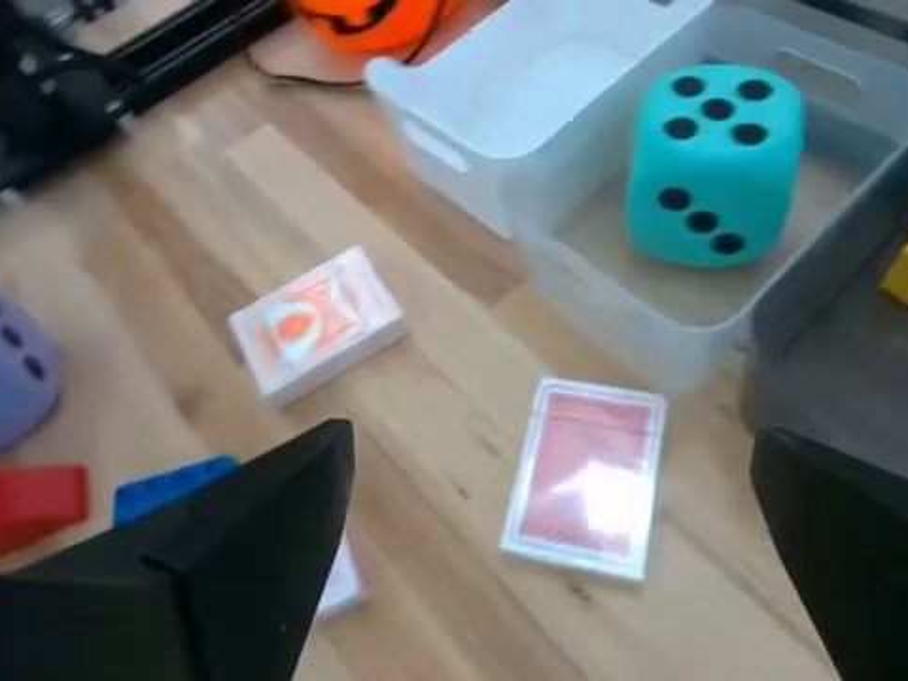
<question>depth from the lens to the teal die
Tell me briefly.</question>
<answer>31.2 centimetres from the camera.</answer>
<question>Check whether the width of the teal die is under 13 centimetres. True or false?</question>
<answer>True</answer>
